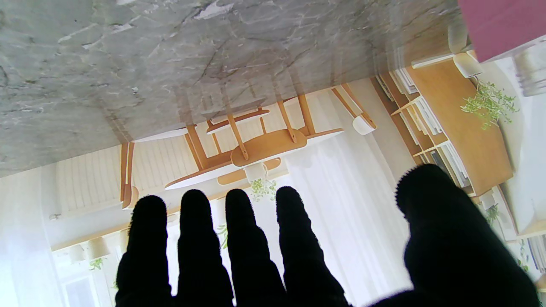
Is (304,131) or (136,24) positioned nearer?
(136,24)

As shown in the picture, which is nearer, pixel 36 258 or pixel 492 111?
pixel 36 258

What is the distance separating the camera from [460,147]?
1.817ft

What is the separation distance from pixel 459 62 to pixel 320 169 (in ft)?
1.679

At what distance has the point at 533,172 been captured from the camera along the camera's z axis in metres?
0.589

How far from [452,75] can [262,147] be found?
0.549 metres

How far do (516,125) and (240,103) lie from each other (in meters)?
0.717

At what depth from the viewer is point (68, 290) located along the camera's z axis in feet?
1.409

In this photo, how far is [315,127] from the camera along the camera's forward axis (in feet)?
1.805

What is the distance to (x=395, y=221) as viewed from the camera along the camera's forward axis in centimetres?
49.7

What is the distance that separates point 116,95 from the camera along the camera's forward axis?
0.269 m

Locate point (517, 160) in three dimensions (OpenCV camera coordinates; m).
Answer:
(0.641, 0.015, 0.585)

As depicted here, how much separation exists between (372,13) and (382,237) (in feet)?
1.382

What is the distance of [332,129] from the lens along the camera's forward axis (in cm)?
54.7

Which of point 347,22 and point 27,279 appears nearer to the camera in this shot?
point 347,22

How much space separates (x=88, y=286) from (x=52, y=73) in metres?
0.434

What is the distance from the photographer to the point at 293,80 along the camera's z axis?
1.402 feet

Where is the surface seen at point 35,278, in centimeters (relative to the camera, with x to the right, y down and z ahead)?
(-42.9, 22.8, 42.1)

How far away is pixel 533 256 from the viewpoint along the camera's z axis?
0.579 m

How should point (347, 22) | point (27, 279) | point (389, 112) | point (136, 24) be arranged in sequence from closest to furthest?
point (136, 24) → point (347, 22) → point (27, 279) → point (389, 112)

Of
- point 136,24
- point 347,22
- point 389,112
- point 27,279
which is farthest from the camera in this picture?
point 389,112

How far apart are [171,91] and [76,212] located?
34.7 centimetres

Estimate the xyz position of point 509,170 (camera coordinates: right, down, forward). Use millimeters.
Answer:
(614, 39, 578)
